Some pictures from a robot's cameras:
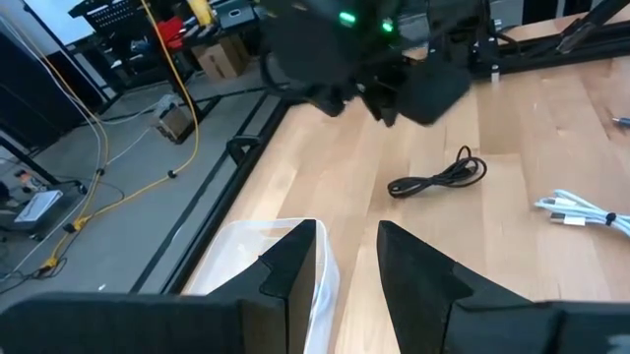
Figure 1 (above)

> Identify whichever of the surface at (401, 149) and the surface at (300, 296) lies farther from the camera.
The surface at (401, 149).
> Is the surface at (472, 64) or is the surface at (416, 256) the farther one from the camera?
The surface at (472, 64).
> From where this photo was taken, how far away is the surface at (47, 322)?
Around 35 mm.
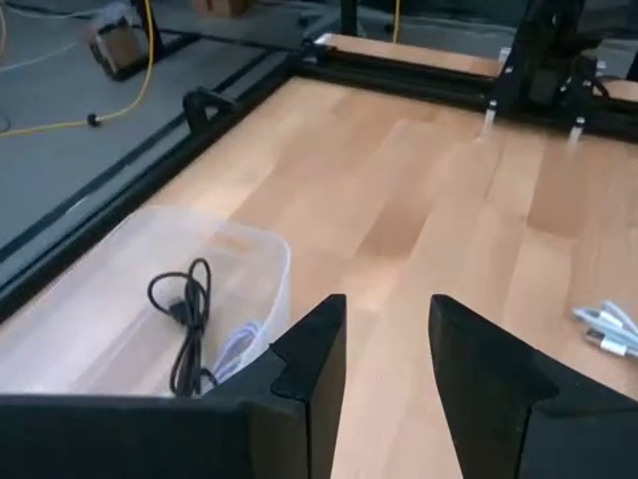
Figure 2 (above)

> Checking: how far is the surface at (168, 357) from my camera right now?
Around 356 mm.
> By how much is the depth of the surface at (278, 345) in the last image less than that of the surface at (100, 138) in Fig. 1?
4458 mm.
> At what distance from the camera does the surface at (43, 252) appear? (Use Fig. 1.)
Around 2762 mm.
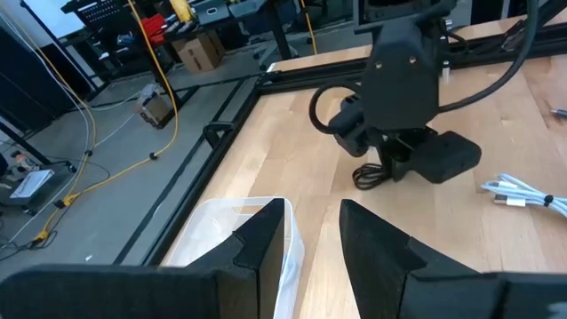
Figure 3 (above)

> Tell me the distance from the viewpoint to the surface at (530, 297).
Around 35 mm.
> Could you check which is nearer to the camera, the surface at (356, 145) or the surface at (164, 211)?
The surface at (356, 145).
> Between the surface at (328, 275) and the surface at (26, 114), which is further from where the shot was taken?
The surface at (26, 114).
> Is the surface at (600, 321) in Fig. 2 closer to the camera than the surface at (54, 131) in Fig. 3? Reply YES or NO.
YES.
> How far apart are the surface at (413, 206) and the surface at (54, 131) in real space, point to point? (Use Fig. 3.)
Around 5975 mm.
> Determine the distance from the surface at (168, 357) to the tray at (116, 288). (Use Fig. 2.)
Around 102 mm.
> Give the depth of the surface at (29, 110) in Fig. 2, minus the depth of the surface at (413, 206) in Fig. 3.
2595 mm.
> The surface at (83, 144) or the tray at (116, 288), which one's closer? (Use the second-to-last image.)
The tray at (116, 288).
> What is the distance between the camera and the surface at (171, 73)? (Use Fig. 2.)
Around 3309 mm.
